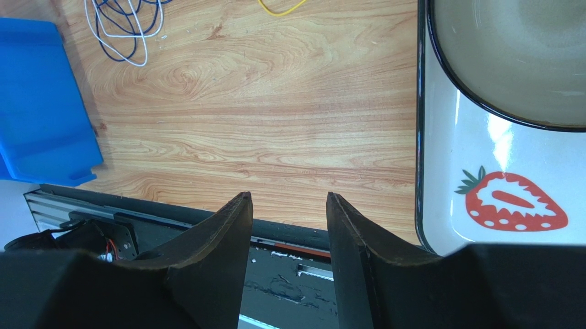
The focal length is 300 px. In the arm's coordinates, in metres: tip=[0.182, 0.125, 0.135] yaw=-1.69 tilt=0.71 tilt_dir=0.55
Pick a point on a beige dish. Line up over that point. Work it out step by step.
Beige dish: pixel (511, 41)
Spot straight below the gripper: (358, 139)
Error right in the picture: about 0.091 m
Error up in the picture: about 0.075 m
Picture right, in the arm's axes = (cos(yaw), sin(yaw)) = (cos(-1.69), sin(-1.69)) = (-0.119, -0.993)
Picture up, in the arm's axes = (-sin(yaw), cos(yaw)) = (0.993, -0.119)
Move = error right * picture right + error up * picture up = 0.091 * (-0.119, -0.993) + 0.075 * (0.993, -0.119) = (0.064, -0.099) m
Goal = tip + move = (0.182, 0.125) + (0.064, -0.099) = (0.246, 0.026) m
Length of the move = sqrt(0.064^2 + (-0.099)^2) = 0.118 m
Lined up before moving (within 0.02 m)? 0.118 >= 0.02, so no
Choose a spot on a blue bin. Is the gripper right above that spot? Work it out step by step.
Blue bin: pixel (49, 150)
Spot straight below the gripper: (358, 139)
Error right in the picture: about -0.404 m
Error up in the picture: about -0.046 m
Picture right, in the arm's axes = (cos(yaw), sin(yaw)) = (cos(-1.69), sin(-1.69)) = (-0.119, -0.993)
Picture up, in the arm's axes = (-sin(yaw), cos(yaw)) = (0.993, -0.119)
Move = error right * picture right + error up * picture up = -0.404 * (-0.119, -0.993) + (-0.046) * (0.993, -0.119) = (0.002, 0.407) m
Goal = tip + move = (0.182, 0.125) + (0.002, 0.407) = (0.184, 0.532) m
Length of the move = sqrt(0.002^2 + 0.407^2) = 0.407 m
Lined up (within 0.02 m)? 0.407 >= 0.02, so no
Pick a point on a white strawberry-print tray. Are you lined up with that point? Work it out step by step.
White strawberry-print tray: pixel (501, 193)
Spot straight below the gripper: (358, 139)
Error right in the picture: about 0.107 m
Error up in the picture: about -0.025 m
Picture right, in the arm's axes = (cos(yaw), sin(yaw)) = (cos(-1.69), sin(-1.69)) = (-0.119, -0.993)
Picture up, in the arm's axes = (-sin(yaw), cos(yaw)) = (0.993, -0.119)
Move = error right * picture right + error up * picture up = 0.107 * (-0.119, -0.993) + (-0.025) * (0.993, -0.119) = (-0.038, -0.103) m
Goal = tip + move = (0.182, 0.125) + (-0.038, -0.103) = (0.144, 0.022) m
Length of the move = sqrt((-0.038)^2 + (-0.103)^2) = 0.110 m
Lined up (within 0.02 m)? 0.110 >= 0.02, so no
